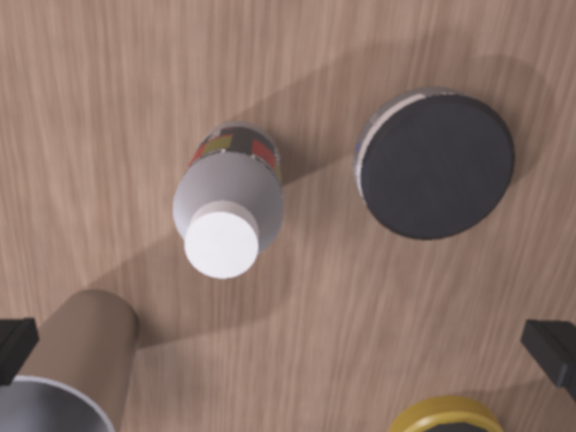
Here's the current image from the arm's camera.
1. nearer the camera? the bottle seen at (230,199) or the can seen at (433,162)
The bottle, by the look of it.
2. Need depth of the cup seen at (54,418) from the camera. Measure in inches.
12.0 in or so.
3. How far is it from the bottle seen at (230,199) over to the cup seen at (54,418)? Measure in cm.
Close to 21.2 cm.
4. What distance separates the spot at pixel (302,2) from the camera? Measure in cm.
I'd estimate 27.3 cm.
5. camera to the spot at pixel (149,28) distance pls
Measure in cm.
Approximately 27.5 cm.
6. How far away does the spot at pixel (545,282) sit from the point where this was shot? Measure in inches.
It's 13.7 in away.
